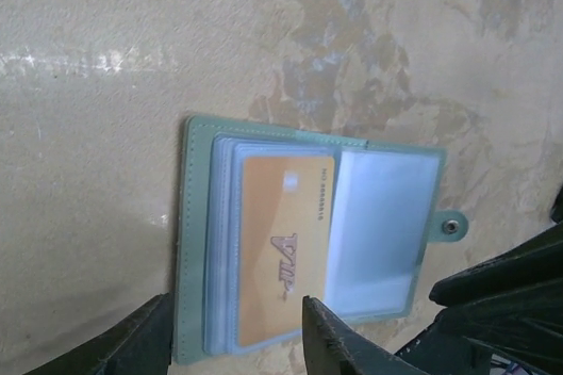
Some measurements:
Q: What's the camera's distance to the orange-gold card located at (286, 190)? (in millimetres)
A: 184
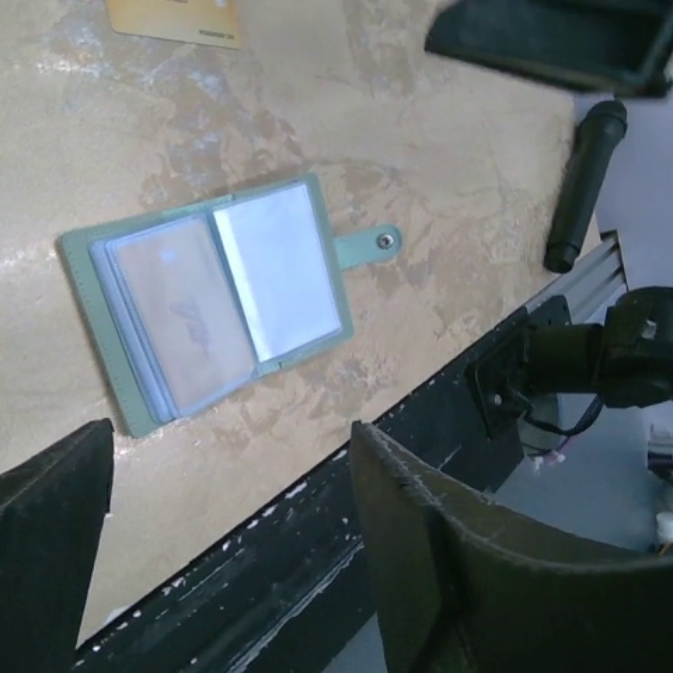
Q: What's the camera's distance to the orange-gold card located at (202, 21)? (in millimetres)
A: 309
